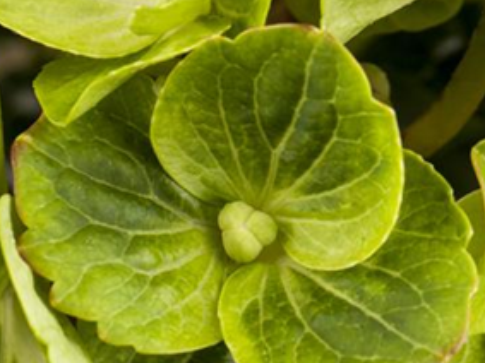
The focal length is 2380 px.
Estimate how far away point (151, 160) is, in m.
0.210
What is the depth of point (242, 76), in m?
0.202
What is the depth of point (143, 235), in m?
0.206
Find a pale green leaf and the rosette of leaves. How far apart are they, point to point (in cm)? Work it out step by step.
Pale green leaf: pixel (120, 230), depth ≈ 20.5 cm
Rosette of leaves: pixel (252, 221), depth ≈ 20.5 cm
Difference in the image plane ≈ 1.1 cm
Depth difference = 20.5 − 20.5 = 0.0 cm
Distance = √(difference in the image plane² + depth difference²) = √(1.1² + 0.0²) = 1.1 cm
